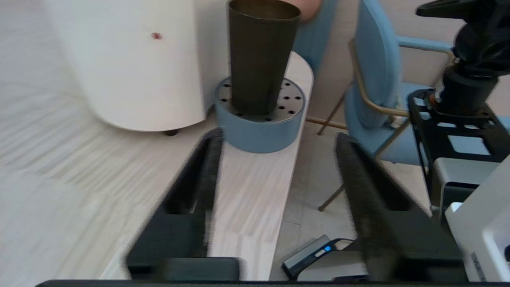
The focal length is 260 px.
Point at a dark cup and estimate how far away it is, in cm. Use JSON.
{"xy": [263, 19], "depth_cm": 24.2}
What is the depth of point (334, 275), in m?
0.701
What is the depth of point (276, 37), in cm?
25.7
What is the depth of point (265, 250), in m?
0.268
